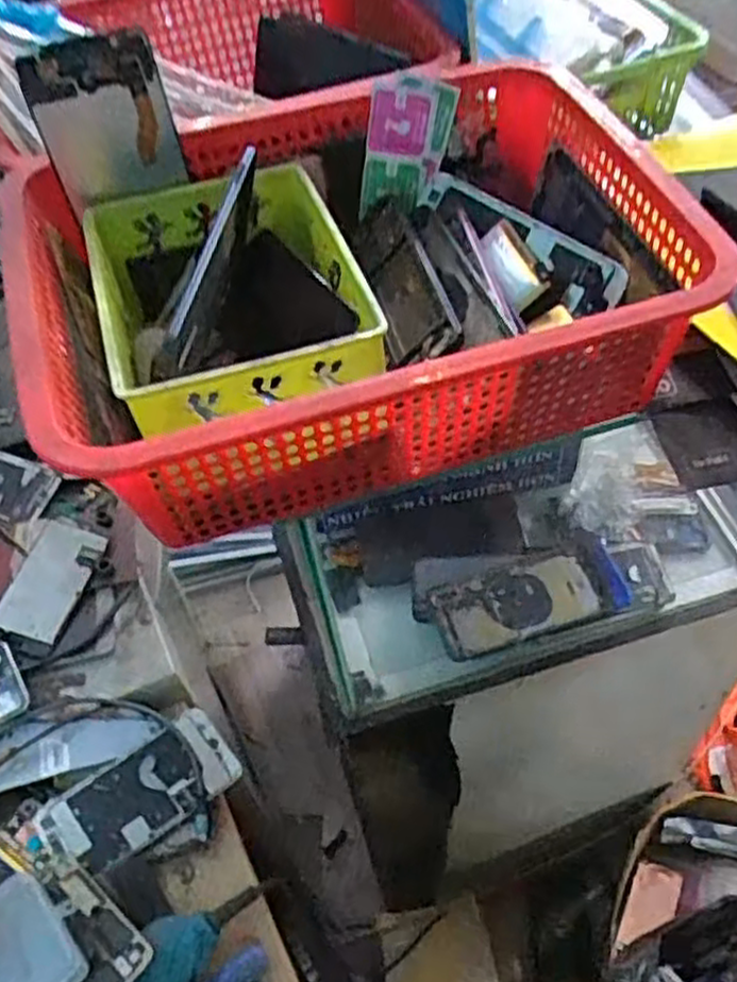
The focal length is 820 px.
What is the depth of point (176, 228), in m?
0.41
